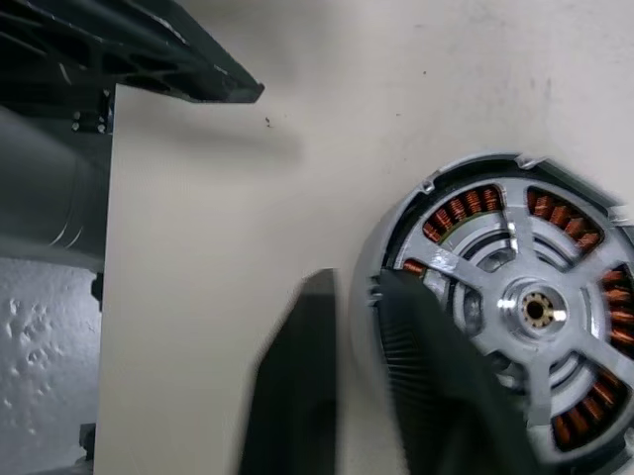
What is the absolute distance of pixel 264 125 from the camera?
5.24 inches

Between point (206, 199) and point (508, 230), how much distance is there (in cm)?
9.1

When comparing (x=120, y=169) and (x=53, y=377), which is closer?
(x=120, y=169)

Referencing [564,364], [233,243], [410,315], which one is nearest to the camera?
[410,315]

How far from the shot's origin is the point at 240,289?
0.399 feet

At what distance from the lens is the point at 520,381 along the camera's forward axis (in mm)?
98

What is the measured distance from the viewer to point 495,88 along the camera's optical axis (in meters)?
0.15

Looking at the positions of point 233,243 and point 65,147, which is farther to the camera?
point 65,147

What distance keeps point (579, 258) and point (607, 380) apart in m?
0.03

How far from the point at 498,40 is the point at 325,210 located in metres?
0.10

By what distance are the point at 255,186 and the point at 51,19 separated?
0.07m

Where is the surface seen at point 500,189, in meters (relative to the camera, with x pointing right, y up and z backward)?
(0.053, 0.014, -0.110)

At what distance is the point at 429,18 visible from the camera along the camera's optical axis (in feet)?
0.51

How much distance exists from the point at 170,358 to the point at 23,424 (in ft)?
2.90

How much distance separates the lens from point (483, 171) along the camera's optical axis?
11.2cm

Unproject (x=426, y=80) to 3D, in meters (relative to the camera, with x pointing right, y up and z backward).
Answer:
(0.043, 0.060, -0.148)

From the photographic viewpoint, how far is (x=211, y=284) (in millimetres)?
121

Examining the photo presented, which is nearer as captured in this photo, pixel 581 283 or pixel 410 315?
pixel 410 315

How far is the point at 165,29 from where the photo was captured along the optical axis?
88 millimetres

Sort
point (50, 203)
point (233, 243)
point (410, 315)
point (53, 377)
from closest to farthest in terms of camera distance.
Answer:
point (410, 315) < point (233, 243) < point (50, 203) < point (53, 377)

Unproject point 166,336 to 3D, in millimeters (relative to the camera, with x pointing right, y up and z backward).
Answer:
(-44, -29, -115)

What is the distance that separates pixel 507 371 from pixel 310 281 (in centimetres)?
5.5

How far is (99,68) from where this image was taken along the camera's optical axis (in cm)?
9.4
